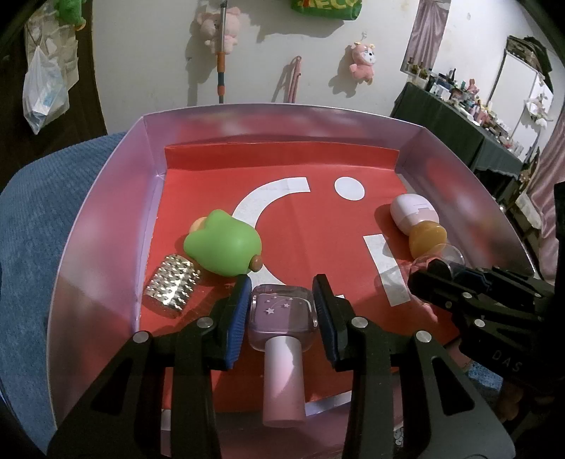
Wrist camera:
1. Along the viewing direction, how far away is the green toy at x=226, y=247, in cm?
11.3 cm
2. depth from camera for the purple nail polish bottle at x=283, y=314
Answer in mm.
104 mm
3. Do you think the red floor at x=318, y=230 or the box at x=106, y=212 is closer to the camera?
The box
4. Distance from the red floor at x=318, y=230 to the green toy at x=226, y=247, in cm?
8.5 cm
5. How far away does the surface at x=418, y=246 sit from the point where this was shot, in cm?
14.9 cm
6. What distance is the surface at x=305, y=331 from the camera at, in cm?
9.6 cm
